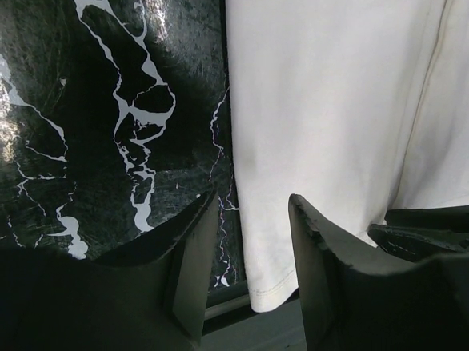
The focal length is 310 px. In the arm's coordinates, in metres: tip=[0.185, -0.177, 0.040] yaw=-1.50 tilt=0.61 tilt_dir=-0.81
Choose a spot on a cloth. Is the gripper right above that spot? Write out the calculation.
Cloth: at (370, 73)
Spot straight below the gripper: (226, 172)
Offset right in the picture ≈ 0.092 m
Offset up in the picture ≈ 0.048 m
Picture right, in the arm's axes = (cos(yaw), sin(yaw)) = (cos(-1.50), sin(-1.50)) = (0.071, -0.997)
Picture up, in the arm's axes = (-sin(yaw), cos(yaw)) = (0.997, 0.071)
Move = offset right × picture right + offset up × picture up = 0.092 × (0.071, -0.997) + 0.048 × (0.997, 0.071) = (0.054, -0.088) m
New position = tip + move = (0.185, -0.177) + (0.054, -0.088) = (0.239, -0.265) m
Distance to move = √(0.054² + (-0.088)²) = 0.103 m
Lined up (within 0.02 m)? 0.103 ≥ 0.02, so no
